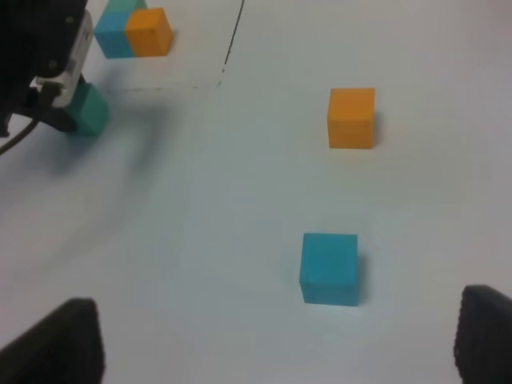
(1) Would you say the blue cube at (328, 268) is less than 20 cm from the gripper's fingertips? Yes or no?
Solution: no
(2) Along the approach direction, how far is the orange cube at (351, 118) past the fingertips (cm)? Leave out the unit.
Solution: 32.7
(3) The gripper needs to line up with the orange cube at (351, 118); what side-to-side move does that take (cm)?
Solution: right 8.4
